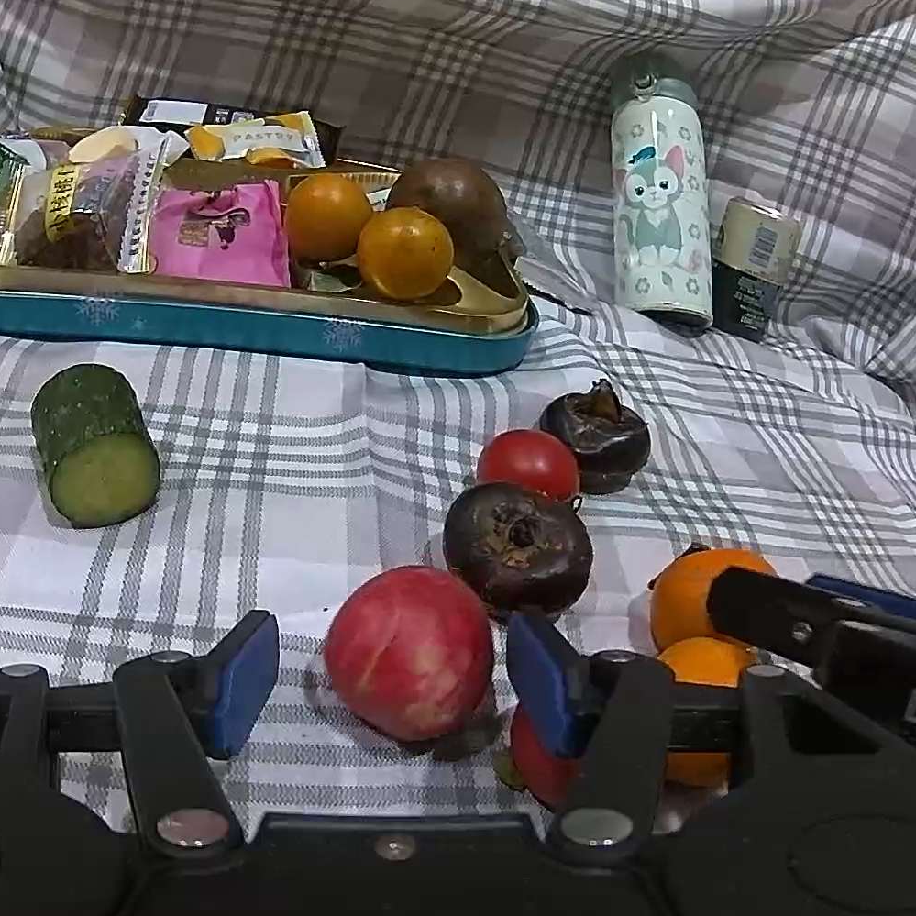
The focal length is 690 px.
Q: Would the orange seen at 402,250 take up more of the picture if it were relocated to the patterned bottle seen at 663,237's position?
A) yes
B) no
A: B
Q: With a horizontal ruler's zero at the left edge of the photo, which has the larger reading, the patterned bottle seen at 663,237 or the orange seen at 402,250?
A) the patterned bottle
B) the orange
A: A
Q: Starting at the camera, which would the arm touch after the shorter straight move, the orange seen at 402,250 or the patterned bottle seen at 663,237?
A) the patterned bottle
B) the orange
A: B
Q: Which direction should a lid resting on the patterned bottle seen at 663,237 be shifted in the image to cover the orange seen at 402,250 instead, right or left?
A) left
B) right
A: A
